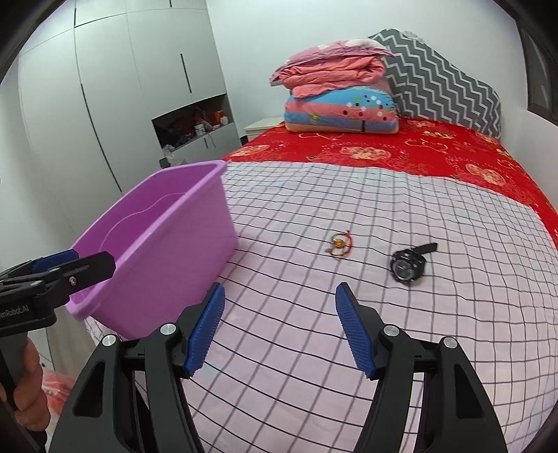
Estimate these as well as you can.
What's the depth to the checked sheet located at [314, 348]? 274 mm.
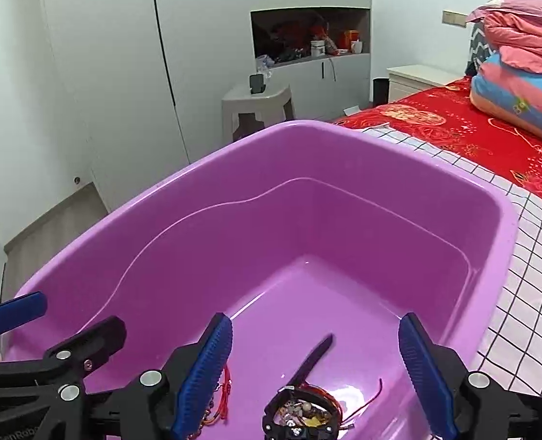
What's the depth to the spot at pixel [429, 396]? 70 mm.
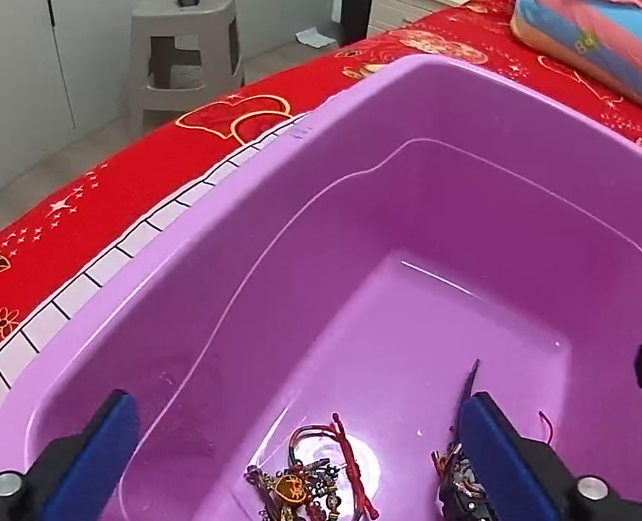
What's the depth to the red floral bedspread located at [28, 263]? 356 mm.
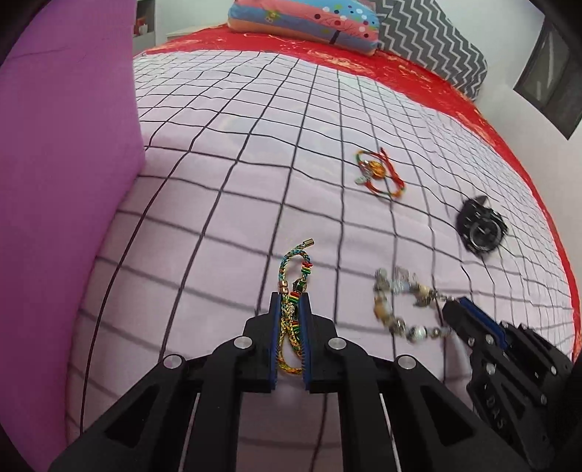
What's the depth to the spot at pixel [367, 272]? 152 mm.
